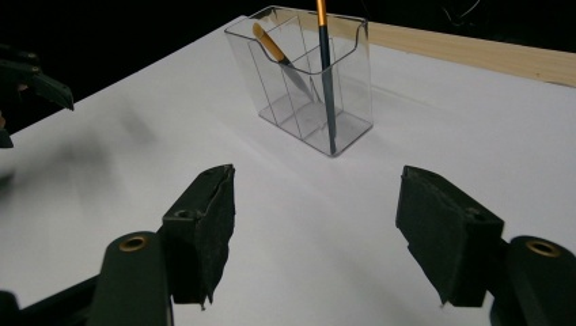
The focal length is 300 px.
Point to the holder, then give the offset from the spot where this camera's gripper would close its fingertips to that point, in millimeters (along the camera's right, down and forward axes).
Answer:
[306, 76], offset (5, -70, 105)

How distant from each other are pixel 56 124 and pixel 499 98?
24.08 inches

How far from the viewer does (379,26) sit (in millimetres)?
486

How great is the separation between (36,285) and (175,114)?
0.782 ft

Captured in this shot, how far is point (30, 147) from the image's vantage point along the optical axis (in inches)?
17.58

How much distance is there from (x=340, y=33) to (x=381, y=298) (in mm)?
202

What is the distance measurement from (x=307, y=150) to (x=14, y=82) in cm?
29.9

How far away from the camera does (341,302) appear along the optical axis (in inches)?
7.14

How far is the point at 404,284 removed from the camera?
0.588 feet

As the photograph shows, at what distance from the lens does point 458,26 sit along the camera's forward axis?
1.39 meters

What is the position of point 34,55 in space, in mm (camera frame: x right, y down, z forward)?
(-267, -114, 310)

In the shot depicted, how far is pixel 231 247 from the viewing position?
23.0 centimetres

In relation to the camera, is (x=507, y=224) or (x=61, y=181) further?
(x=61, y=181)

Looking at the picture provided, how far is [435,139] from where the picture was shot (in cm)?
25.6

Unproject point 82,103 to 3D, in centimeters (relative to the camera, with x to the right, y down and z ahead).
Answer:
(-36.1, -10.4, 51.5)

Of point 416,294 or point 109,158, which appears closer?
point 416,294

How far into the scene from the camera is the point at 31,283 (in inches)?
10.19

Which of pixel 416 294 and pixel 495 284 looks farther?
pixel 416 294
